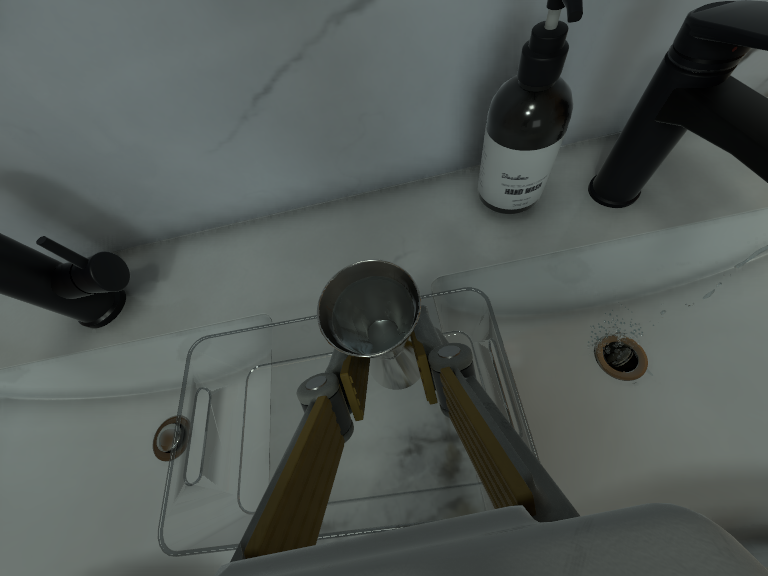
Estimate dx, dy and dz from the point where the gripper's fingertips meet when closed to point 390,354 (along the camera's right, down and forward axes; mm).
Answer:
(1, -2, -32)

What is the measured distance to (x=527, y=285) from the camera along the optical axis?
387 mm

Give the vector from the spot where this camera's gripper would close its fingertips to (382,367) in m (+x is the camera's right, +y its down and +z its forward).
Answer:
(-0.003, 0.014, 0.011)

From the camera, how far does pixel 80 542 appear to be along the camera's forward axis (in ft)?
1.351

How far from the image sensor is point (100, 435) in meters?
0.473

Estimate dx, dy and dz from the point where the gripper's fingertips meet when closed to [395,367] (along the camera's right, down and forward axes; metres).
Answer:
(0.004, 0.014, 0.009)

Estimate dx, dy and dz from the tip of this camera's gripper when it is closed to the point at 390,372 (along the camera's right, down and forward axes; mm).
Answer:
(2, 18, 13)

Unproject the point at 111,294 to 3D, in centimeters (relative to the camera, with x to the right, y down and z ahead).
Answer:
(-34.1, 0.8, 39.5)

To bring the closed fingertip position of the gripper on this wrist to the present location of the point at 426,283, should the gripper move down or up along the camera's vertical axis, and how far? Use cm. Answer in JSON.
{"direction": "up", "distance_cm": 3.6}

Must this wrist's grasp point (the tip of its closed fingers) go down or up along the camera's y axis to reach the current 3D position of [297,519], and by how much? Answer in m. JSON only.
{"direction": "down", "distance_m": 0.030}

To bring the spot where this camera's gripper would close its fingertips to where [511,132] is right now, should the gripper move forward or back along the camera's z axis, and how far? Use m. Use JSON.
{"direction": "forward", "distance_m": 0.106}

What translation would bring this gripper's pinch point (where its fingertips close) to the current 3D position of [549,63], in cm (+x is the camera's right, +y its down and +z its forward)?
(12.2, -19.9, 6.7)

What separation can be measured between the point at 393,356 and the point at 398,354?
0.010 meters

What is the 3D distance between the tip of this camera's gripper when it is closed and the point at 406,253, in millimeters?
212

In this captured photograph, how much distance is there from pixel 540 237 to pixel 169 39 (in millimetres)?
382

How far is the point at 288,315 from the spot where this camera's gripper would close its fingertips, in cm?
21.8

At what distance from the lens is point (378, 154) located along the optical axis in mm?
371

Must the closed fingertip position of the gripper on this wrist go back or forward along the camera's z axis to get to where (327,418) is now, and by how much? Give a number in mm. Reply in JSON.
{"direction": "back", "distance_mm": 55}

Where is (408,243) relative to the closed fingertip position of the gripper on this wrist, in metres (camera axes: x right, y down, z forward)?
(0.027, -0.084, 0.204)

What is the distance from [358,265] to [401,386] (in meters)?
0.092
